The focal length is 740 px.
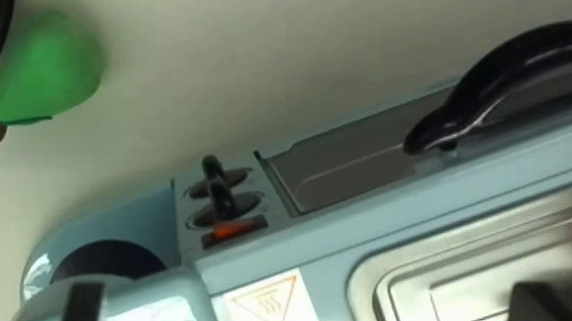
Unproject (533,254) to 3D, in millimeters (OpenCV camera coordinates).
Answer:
(107, 43, 349)

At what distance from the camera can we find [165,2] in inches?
19.33

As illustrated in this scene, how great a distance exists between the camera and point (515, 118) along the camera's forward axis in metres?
0.353

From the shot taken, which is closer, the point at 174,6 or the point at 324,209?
the point at 324,209

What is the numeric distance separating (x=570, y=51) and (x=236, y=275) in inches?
6.78

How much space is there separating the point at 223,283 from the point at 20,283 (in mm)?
248

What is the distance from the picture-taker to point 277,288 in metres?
0.329

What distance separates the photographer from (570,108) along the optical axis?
1.149ft

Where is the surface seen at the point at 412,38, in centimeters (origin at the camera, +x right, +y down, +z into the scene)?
(8.1, -8.0, 52.2)

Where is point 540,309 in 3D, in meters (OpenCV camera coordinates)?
(0.049, 0.029, 0.153)

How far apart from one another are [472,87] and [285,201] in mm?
97

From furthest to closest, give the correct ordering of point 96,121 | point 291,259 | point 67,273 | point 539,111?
point 96,121 → point 67,273 → point 539,111 → point 291,259

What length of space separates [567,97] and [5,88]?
1.015 ft

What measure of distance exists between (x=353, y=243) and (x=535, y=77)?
0.351ft

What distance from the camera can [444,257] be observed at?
13.38 inches

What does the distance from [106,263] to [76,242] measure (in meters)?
0.036

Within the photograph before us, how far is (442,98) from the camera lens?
461 millimetres

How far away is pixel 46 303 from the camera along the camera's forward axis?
331 millimetres

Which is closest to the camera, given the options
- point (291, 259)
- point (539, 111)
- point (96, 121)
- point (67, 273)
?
point (291, 259)

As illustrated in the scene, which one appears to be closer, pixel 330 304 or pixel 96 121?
pixel 330 304

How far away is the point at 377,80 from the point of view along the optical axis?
1.718 feet

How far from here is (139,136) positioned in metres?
0.506
